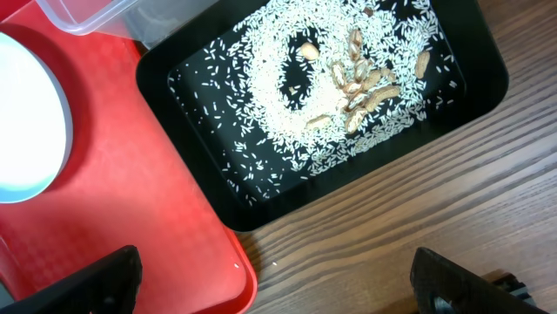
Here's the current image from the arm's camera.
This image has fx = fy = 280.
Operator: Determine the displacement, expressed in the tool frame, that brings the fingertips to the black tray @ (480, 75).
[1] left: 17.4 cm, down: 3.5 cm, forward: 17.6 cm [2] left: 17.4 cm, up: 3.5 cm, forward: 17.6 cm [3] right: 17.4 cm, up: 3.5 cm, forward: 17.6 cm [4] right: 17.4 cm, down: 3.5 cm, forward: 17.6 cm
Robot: [3] right: 17.4 cm, up: 3.5 cm, forward: 17.6 cm
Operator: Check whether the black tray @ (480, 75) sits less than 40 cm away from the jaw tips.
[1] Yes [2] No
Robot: [1] Yes
